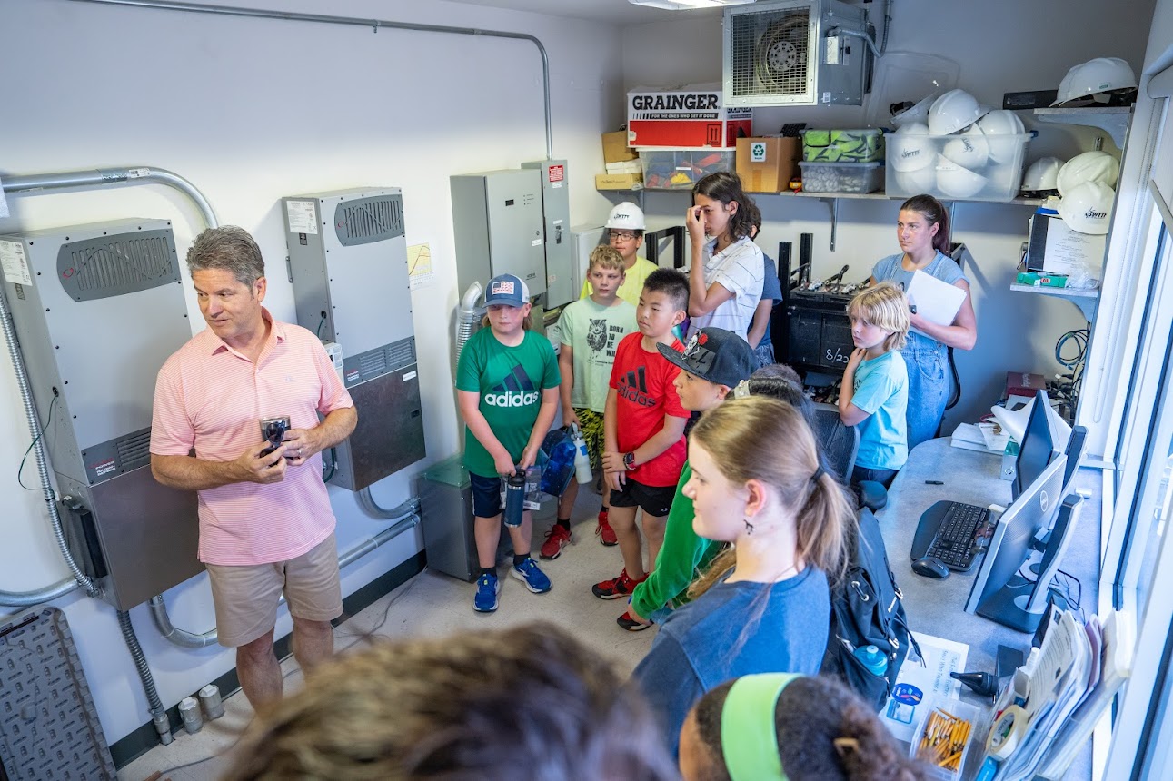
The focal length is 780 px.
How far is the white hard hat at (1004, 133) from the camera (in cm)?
374.2
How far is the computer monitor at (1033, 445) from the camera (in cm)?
239.1
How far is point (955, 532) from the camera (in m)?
2.504
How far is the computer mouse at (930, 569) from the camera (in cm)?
233.6
